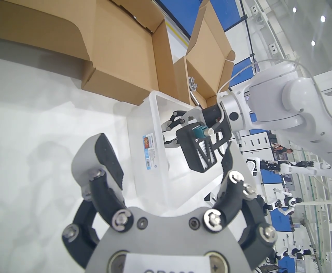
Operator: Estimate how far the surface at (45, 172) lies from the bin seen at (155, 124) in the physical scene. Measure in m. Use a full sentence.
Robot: Going straight from the bin seen at (155, 124) to the surface at (45, 172) covers 0.171 m.
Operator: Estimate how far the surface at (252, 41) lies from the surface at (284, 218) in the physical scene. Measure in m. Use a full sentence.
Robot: Going straight from the surface at (284, 218) to the surface at (252, 41) covers 6.531 m.
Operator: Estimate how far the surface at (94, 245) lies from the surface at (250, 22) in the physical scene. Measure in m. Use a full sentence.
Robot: Going straight from the surface at (250, 22) to the surface at (94, 245) covers 6.046 m.
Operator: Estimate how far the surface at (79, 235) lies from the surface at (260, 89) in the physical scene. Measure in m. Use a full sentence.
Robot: Going straight from the surface at (260, 89) to the surface at (79, 235) covers 0.273 m.
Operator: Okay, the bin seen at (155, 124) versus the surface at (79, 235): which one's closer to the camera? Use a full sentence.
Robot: In the depth comparison of the bin seen at (155, 124) and the surface at (79, 235), the closer one is the surface at (79, 235).
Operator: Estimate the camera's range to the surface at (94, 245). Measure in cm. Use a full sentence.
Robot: The camera sees the surface at (94, 245) at a depth of 6.5 cm.
